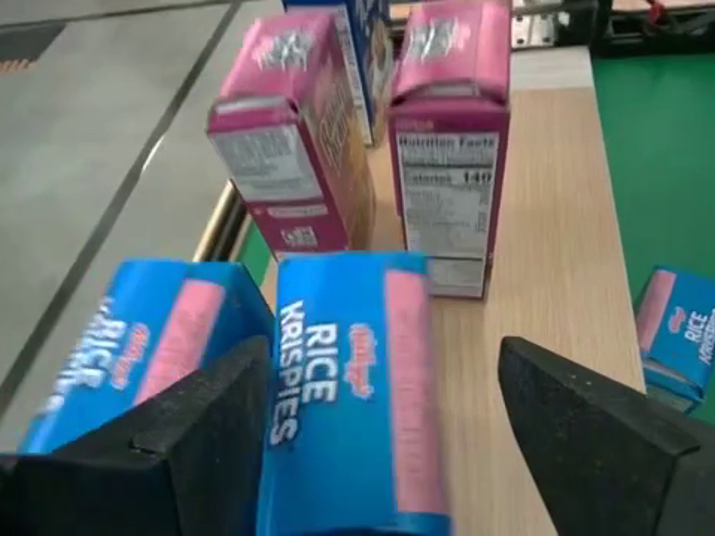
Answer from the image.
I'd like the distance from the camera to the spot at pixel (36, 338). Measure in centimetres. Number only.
155.0
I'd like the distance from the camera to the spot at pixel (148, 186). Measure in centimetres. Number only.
192.4
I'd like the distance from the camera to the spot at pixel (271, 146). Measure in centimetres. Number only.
18.3
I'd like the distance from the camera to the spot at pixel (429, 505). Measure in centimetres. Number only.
8.6
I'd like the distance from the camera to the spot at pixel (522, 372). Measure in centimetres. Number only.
9.4
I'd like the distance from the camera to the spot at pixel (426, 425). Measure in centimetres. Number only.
9.4
